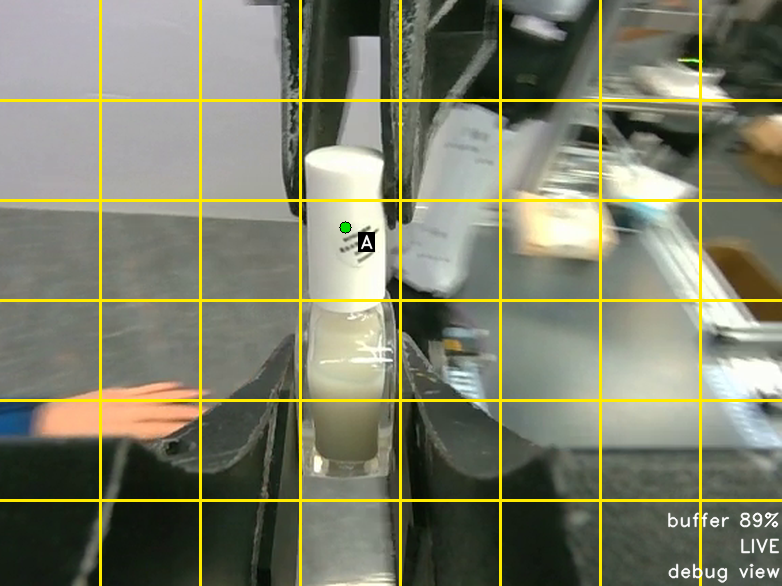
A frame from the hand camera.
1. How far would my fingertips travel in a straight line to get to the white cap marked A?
2.2 inches
